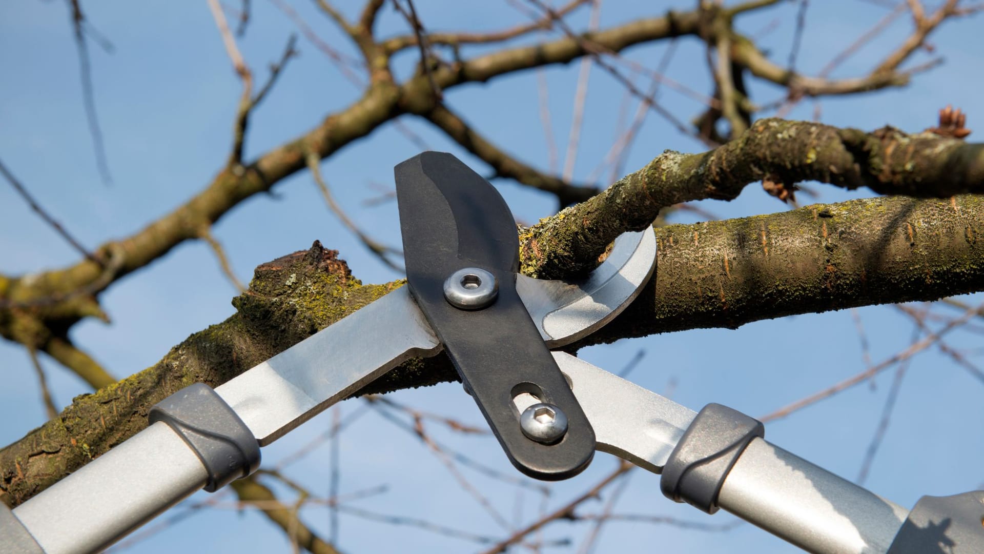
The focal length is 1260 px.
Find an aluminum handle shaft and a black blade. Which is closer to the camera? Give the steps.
Aluminum handle shaft: pixel (114, 493), depth ~ 51.1 cm
Black blade: pixel (496, 329), depth ~ 57.3 cm
Comparison: 51.1 < 57.3
Answer: aluminum handle shaft
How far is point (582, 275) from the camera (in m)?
0.599
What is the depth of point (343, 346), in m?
0.569
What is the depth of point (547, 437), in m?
0.535
